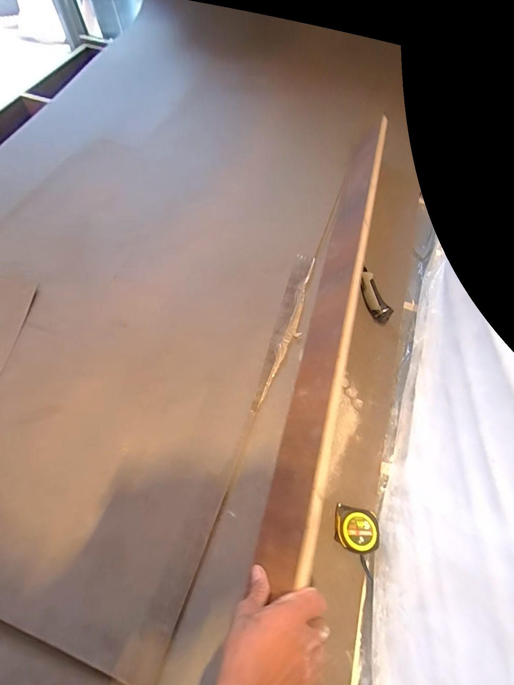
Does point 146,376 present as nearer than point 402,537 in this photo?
No

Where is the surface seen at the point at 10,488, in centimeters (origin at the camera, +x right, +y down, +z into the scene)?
(-39.7, 23.5, 49.4)

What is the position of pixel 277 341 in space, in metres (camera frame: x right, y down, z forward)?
(0.042, -0.002, 0.641)

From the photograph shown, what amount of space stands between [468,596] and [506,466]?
0.498ft

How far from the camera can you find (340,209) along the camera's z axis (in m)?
0.768

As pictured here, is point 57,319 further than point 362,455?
Yes

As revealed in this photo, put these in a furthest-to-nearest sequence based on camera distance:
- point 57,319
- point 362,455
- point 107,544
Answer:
point 57,319 > point 362,455 > point 107,544

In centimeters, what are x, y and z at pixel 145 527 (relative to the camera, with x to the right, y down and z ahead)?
(-17.8, 29.4, 48.8)

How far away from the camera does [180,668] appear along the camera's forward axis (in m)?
0.417

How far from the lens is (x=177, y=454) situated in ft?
1.787

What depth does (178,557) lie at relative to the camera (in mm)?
473

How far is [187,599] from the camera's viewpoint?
0.459 metres

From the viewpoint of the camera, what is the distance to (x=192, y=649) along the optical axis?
42.9 cm

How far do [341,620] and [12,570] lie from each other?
48.9 cm

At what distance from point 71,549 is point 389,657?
0.467 metres

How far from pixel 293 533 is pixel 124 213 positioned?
1.143 meters

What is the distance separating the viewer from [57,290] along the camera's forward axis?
2.212 feet

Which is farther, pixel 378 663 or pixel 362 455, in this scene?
pixel 362 455

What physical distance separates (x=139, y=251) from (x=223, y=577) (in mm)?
675

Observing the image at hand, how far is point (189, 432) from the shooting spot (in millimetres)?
566

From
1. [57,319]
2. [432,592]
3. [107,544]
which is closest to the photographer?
[432,592]

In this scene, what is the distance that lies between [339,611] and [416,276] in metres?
0.668

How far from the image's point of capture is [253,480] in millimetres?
533
